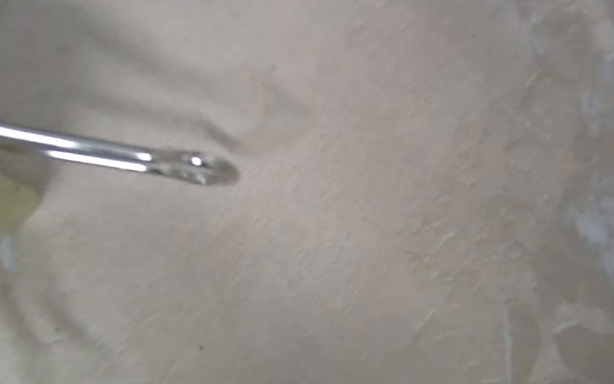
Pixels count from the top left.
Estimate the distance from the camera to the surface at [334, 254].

About 117 mm.

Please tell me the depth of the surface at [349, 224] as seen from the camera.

About 119 mm.

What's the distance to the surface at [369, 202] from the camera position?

About 121 mm.

